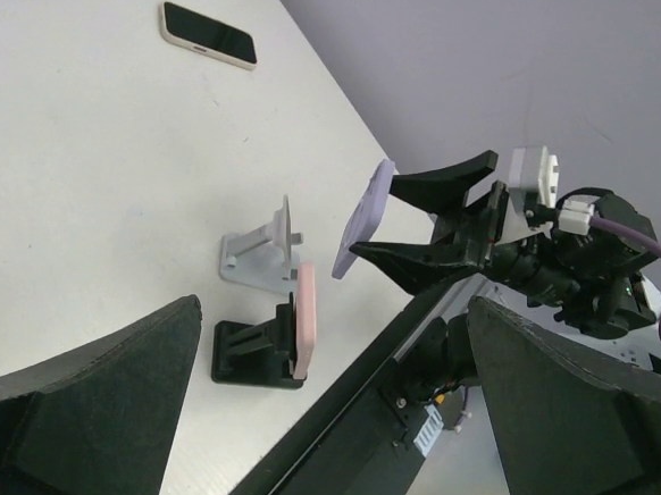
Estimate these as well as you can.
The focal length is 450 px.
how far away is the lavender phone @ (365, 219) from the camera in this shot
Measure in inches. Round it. 15 inches
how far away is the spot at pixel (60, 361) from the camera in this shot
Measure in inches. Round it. 4 inches
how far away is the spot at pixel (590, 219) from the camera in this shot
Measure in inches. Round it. 13 inches
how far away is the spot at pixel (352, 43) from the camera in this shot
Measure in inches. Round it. 33 inches
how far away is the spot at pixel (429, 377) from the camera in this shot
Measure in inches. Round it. 24 inches
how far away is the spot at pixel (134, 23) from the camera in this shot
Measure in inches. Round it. 24 inches
